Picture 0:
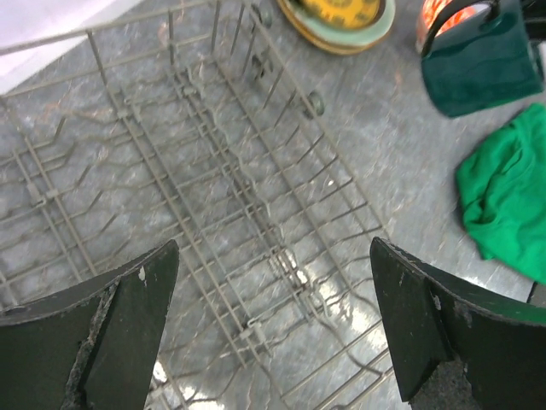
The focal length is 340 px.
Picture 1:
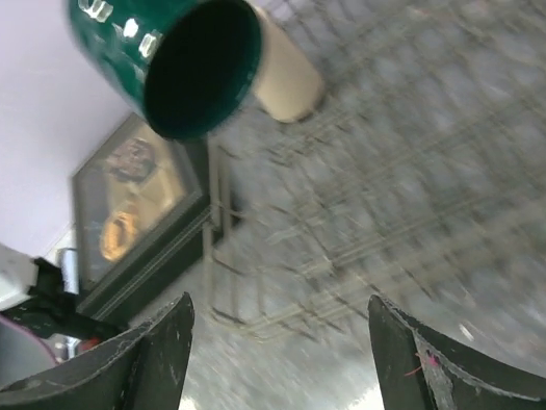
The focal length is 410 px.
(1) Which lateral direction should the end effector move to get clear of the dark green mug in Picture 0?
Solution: left
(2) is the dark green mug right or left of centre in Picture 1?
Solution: left
